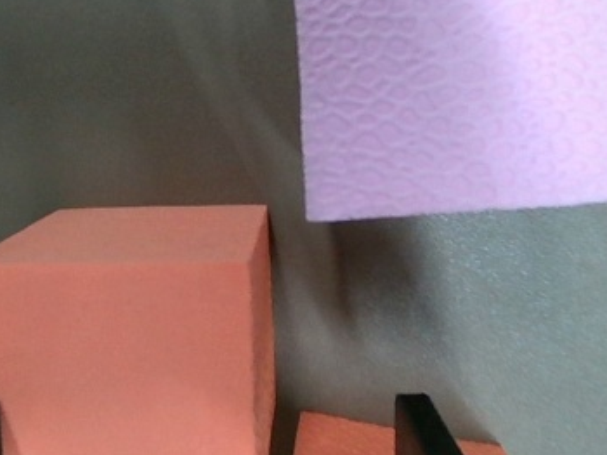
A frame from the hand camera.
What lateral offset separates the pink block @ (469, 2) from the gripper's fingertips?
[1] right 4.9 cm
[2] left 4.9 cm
1
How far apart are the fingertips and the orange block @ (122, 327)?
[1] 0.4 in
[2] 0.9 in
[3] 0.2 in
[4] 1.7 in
4
